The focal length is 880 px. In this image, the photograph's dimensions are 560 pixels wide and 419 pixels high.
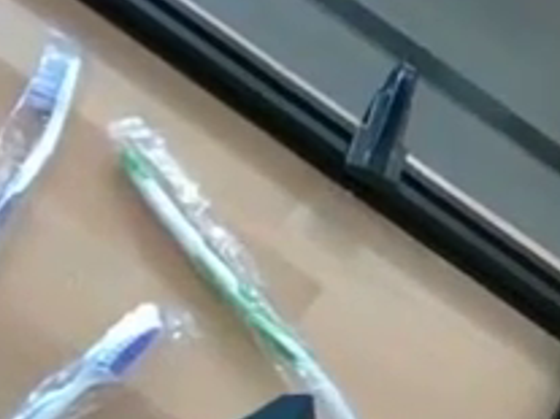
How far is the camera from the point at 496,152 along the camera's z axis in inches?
68.70

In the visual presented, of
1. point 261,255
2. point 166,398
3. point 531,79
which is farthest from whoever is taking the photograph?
point 531,79

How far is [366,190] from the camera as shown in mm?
414

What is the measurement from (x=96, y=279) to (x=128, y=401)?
0.169ft

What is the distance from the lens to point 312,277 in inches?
15.19

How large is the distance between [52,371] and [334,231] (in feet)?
0.440

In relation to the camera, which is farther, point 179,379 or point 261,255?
point 261,255

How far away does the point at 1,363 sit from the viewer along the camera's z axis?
33.1cm

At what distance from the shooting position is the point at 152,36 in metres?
0.433

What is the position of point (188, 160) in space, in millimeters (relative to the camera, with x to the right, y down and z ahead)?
(-38, -21, 404)

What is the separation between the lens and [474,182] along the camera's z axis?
1.685 meters

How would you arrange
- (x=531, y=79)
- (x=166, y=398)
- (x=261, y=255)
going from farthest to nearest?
(x=531, y=79) → (x=261, y=255) → (x=166, y=398)

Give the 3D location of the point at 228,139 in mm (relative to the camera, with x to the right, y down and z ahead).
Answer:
(-21, -31, 418)

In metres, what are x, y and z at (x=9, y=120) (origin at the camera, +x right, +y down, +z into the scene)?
(-0.107, -0.035, 0.393)

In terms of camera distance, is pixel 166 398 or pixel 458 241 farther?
pixel 458 241

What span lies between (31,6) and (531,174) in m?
1.445

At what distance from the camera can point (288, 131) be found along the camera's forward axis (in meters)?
0.421

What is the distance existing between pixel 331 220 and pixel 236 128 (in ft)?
0.201

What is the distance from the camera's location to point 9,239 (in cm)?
36.0

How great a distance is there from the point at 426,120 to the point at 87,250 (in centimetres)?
144.2

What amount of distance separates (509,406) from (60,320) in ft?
0.610

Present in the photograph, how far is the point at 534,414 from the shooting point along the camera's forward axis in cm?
37.2

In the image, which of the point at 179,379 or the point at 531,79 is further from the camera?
the point at 531,79
